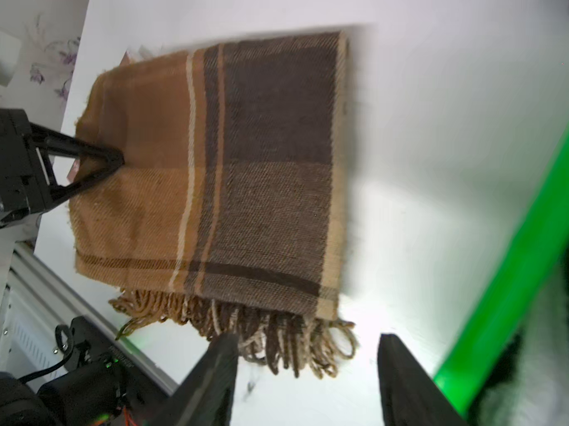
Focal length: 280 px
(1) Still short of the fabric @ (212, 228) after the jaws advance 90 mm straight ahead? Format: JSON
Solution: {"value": true}
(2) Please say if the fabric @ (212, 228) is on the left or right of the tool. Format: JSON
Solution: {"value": "left"}
